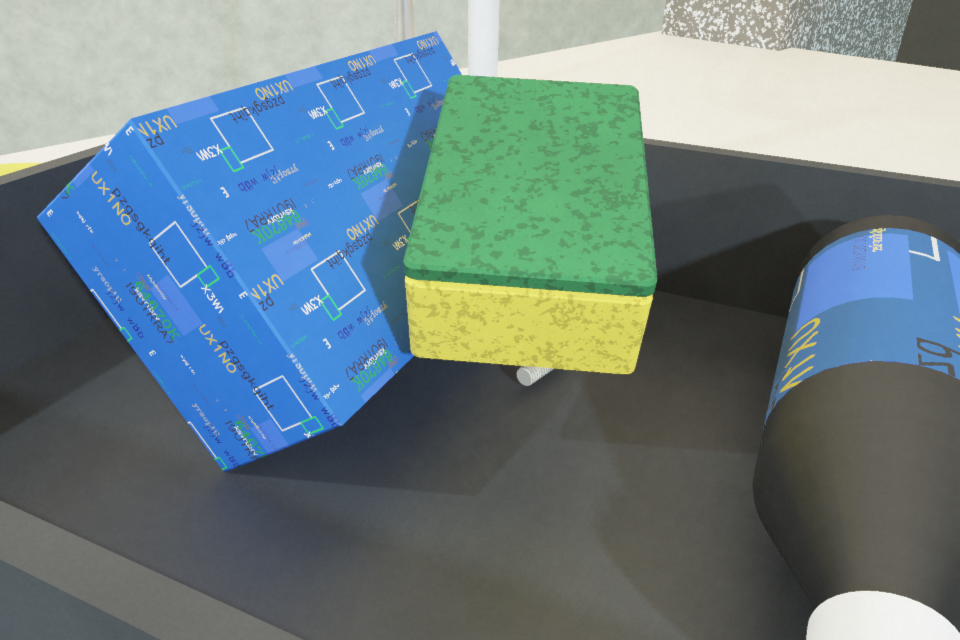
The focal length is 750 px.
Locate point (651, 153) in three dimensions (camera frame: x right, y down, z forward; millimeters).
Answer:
(79, -76, 342)

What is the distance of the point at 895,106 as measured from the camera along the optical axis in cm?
73.5

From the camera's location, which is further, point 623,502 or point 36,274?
point 36,274

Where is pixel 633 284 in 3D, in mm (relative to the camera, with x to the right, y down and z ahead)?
(41, -10, 201)

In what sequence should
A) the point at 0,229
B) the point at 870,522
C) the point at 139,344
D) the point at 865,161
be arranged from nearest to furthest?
the point at 870,522
the point at 139,344
the point at 0,229
the point at 865,161

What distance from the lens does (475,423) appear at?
27.5 cm

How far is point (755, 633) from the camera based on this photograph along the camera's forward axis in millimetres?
198

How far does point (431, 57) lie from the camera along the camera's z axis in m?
0.32

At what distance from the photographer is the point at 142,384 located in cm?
29.3

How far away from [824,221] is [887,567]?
7.85 inches

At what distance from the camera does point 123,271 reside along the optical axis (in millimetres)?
224

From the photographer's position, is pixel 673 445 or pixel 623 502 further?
pixel 673 445

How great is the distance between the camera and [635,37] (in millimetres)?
1074

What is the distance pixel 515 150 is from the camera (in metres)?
0.24

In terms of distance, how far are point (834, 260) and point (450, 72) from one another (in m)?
0.17

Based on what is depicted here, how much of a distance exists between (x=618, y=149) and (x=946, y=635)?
16.0cm

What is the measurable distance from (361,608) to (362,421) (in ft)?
0.27
